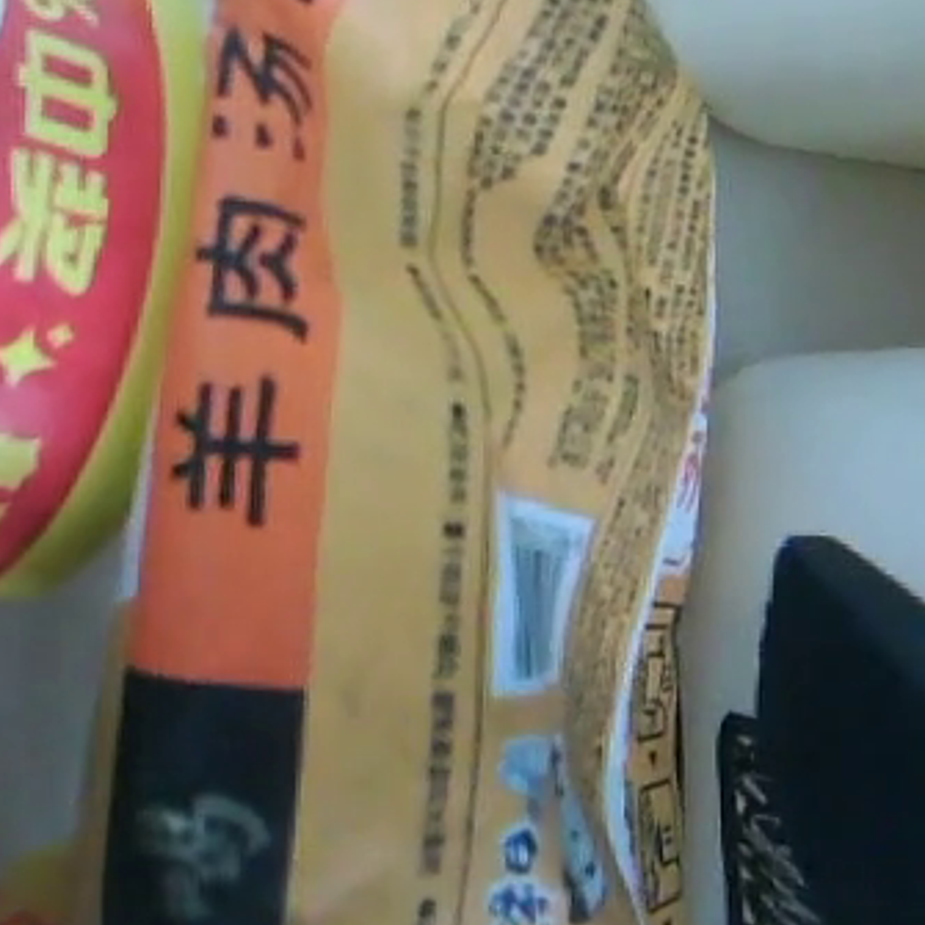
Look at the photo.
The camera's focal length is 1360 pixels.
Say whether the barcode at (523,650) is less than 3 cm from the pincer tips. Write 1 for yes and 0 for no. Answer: 1
